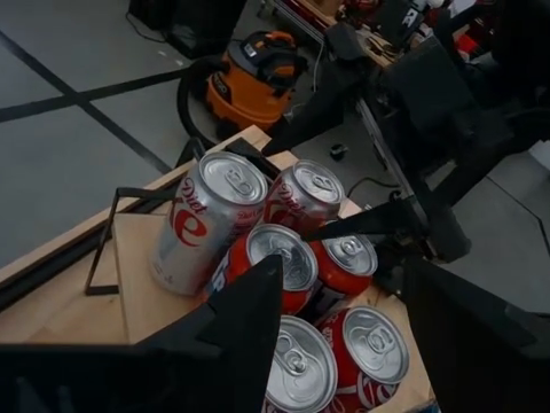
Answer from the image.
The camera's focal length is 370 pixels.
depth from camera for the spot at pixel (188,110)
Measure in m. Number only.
2.246
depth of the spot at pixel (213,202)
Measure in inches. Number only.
10.7
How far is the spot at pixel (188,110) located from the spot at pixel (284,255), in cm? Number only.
214.2
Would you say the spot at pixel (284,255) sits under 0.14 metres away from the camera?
no
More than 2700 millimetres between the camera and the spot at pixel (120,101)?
no
